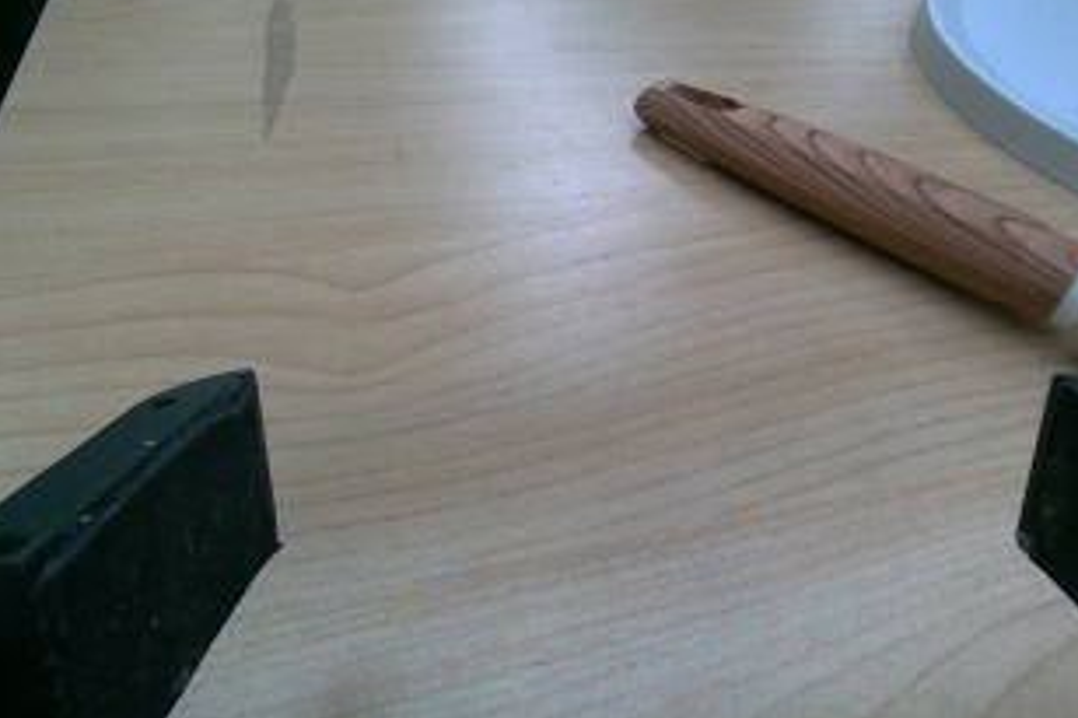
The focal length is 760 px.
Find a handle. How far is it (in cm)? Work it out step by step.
Pixel: (967, 236)
Opposite edges: (850, 231), (885, 158)
Size in the image = √((885 - 850)² + (231 - 158)²) = 81 px
Physical size ≈ 1.8 cm
Depth = focal length · physical size / size in the image = 760 · 1.8 / 81 = 16.9 cm
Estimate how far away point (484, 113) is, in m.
0.218
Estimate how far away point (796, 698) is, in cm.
11.5
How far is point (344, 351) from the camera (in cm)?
15.5
